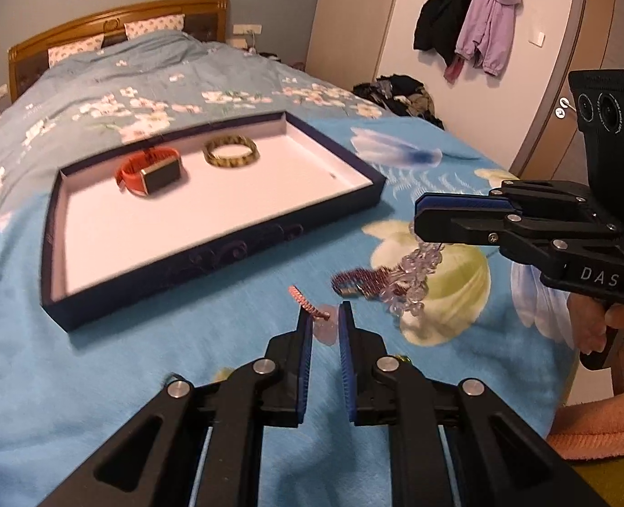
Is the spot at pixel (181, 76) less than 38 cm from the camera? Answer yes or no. No.
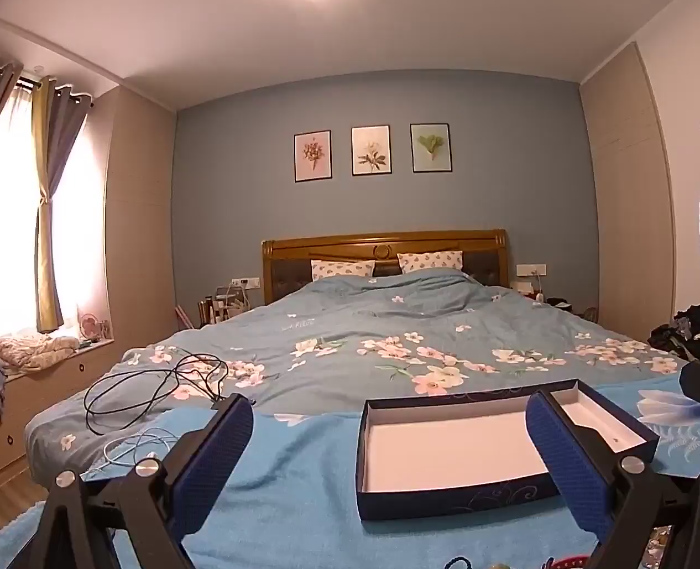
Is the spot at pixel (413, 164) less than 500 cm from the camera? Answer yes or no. Yes.
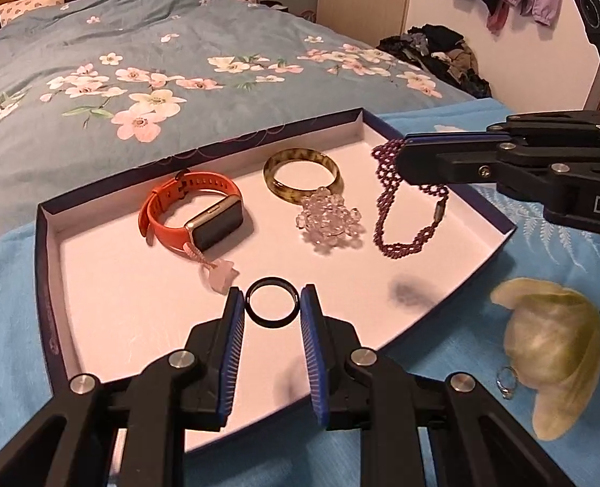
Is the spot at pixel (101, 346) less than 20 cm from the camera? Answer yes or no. Yes.
